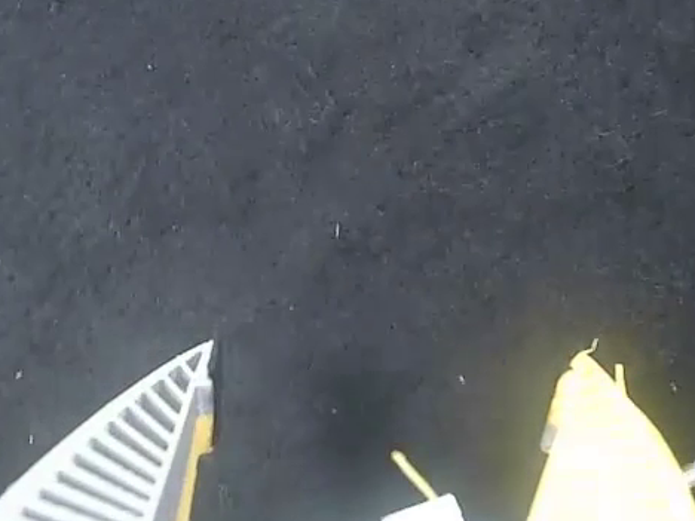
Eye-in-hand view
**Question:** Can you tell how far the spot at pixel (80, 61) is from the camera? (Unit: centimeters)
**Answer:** Roughly 18.1 centimeters from the viewpoint.

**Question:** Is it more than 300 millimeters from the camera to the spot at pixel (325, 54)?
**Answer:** no

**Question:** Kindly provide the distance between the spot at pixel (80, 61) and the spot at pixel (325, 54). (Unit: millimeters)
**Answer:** Estimated: 67 millimeters.

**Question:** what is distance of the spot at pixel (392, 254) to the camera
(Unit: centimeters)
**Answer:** The spot at pixel (392, 254) sits about 16.8 centimeters away.

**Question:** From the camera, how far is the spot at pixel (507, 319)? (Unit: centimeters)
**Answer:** The spot at pixel (507, 319) sits about 16.4 centimeters away.

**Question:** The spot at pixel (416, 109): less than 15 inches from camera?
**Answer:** yes

